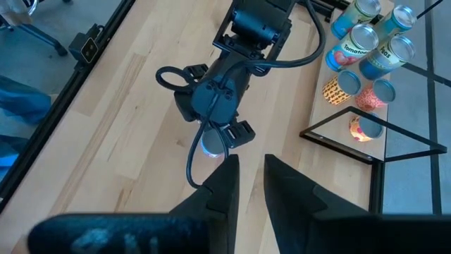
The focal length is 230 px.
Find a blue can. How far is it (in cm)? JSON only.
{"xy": [393, 53], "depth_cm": 52.5}
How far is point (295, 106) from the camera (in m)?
0.587
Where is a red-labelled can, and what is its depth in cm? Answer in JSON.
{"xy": [378, 94], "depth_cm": 52.2}
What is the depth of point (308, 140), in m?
0.565
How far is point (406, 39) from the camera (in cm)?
53.8
